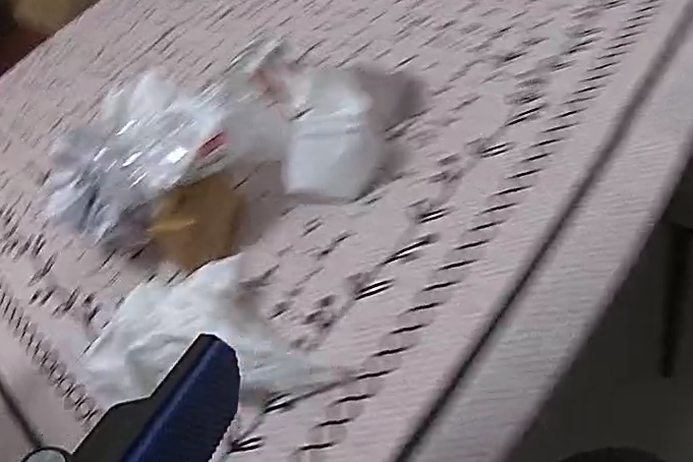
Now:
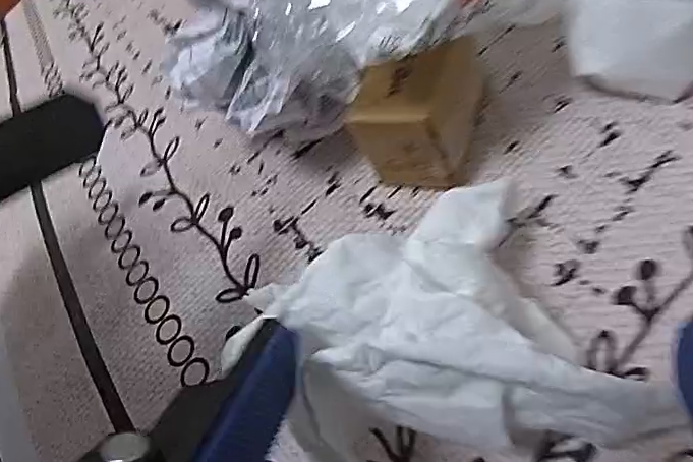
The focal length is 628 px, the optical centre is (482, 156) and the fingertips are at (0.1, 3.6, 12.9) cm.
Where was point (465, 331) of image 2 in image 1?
[199, 326]
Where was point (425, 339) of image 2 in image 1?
[179, 332]
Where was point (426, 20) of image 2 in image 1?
[184, 167]
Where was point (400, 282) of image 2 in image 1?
[169, 305]
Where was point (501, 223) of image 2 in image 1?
[235, 281]
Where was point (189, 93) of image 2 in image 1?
[59, 222]
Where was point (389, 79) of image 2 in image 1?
[175, 203]
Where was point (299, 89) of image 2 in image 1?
[124, 213]
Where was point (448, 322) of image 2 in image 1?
[191, 321]
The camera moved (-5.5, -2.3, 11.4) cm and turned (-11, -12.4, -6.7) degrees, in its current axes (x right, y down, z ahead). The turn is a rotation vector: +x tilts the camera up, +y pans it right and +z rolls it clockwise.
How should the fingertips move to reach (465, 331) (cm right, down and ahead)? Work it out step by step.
Match in image 1: (199, 326)
Lens distortion: too large to triangulate
Depth by eye: about 11.4 cm
Right of the camera = (x - centre x) * depth / focal length = (465 - 482) * 11.4 / 628 = -0.3 cm
Down from the camera = (y - centre y) * depth / focal length = (331 - 156) * 11.4 / 628 = 3.2 cm
From the fingertips = (right, down, depth) - fingertips = (-0.3, 3.2, 11.4) - (0.1, 3.6, 12.9) = (-0.4, -0.4, -1.5) cm
If I closed now, would that point be between the fingertips? yes
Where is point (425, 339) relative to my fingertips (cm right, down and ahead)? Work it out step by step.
Match in image 1: (179, 332)
Lens distortion: too large to triangulate
Depth by eye: about 11.3 cm
Right of the camera = (x - centre x) * depth / focal length = (425 - 482) * 11.3 / 628 = -1.0 cm
Down from the camera = (y - centre y) * depth / focal length = (339 - 156) * 11.3 / 628 = 3.3 cm
From the fingertips = (right, down, depth) - fingertips = (-1.0, 3.3, 11.3) - (0.1, 3.6, 12.9) = (-1.1, -0.3, -1.6) cm
If I closed now, would that point be between the fingertips? yes
